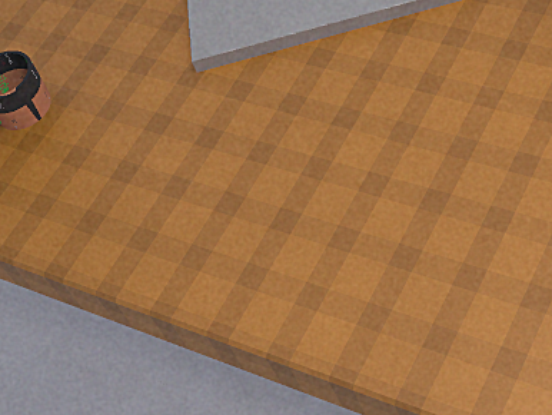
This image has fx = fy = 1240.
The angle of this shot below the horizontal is 51°.
